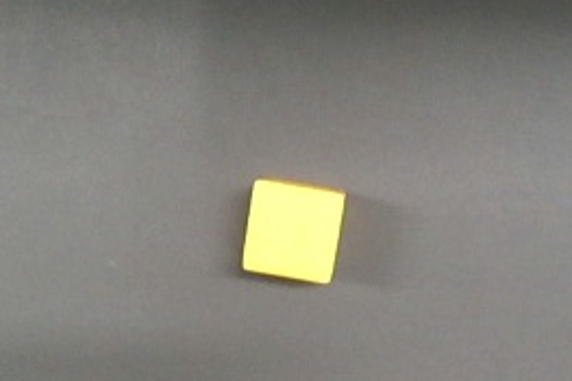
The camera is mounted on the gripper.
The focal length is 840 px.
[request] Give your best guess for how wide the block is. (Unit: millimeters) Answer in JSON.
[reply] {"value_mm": 49}
